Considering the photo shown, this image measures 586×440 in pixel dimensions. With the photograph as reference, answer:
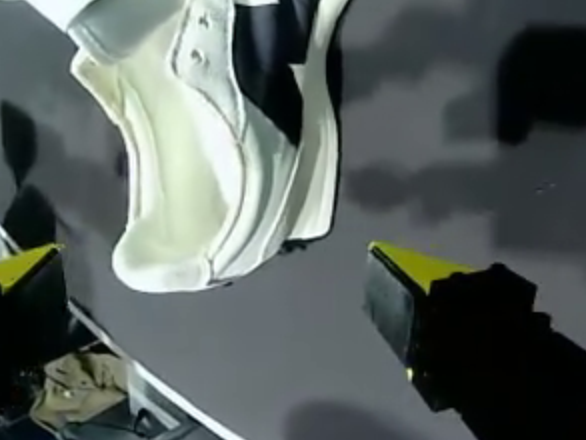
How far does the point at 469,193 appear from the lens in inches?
8.62

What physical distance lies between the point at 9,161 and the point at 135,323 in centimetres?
32.7

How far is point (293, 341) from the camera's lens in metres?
0.325

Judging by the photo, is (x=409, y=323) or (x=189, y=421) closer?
(x=409, y=323)

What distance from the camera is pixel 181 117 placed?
0.698ft

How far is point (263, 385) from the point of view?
36.6 centimetres

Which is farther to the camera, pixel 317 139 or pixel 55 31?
pixel 55 31

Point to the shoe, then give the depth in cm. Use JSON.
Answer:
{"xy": [167, 161], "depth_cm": 21.4}

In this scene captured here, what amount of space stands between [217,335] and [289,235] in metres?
0.174

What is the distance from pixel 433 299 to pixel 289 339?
0.259 metres

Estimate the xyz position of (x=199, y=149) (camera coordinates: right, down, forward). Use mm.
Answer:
(-50, -38, 220)

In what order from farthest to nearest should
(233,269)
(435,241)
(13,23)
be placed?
1. (13,23)
2. (435,241)
3. (233,269)

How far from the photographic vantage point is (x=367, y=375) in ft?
0.983

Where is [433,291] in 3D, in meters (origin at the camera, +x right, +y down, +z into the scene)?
(0.029, 0.016, 0.083)

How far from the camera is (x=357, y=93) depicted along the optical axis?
23.1 cm

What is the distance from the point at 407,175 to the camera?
0.234 metres

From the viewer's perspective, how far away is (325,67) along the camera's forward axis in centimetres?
23.0

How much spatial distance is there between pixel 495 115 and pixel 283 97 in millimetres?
111
